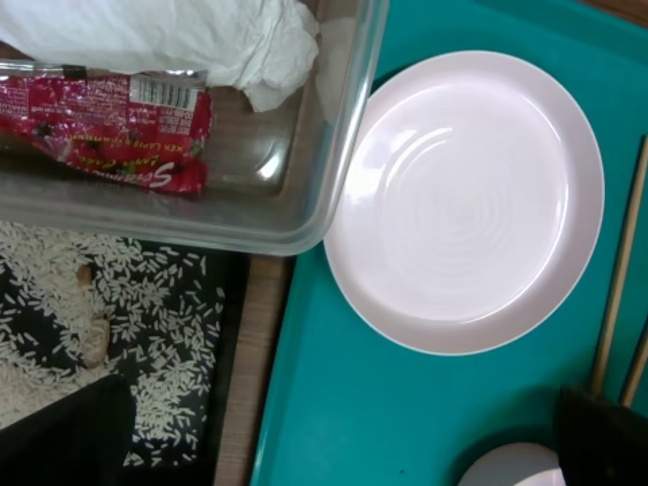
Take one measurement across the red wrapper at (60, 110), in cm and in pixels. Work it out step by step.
Actual size ≈ 4.4 cm
Edges: (54, 158), (67, 67)
Apparent size = sqrt((67 - 54)^2 + (158 - 67)^2) = 92 px
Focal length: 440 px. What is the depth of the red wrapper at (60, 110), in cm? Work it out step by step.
Distance from the camera = focal length * actual size / apparent size = 440 * 4.4 / 92 = 21.0 cm
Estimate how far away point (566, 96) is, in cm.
26.8
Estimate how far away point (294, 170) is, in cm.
26.5
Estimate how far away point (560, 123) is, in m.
0.278
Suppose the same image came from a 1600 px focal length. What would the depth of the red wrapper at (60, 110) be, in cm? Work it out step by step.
Distance from the camera = focal length * actual size / apparent size = 1600 * 4.4 / 92 = 76.5 cm
